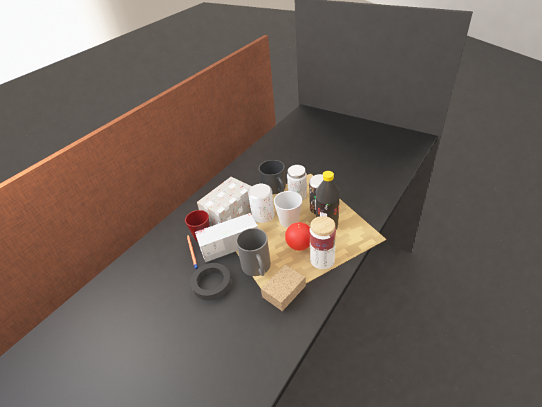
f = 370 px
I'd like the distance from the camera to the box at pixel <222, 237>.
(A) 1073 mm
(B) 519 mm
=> A
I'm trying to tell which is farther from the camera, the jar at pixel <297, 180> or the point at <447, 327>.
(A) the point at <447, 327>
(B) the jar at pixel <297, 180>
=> A
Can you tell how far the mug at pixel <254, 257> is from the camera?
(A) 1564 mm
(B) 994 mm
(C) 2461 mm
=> B
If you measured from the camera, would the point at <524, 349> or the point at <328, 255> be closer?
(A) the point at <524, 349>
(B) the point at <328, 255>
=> B
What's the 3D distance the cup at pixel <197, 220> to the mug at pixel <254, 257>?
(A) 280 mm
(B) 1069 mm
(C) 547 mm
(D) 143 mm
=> A
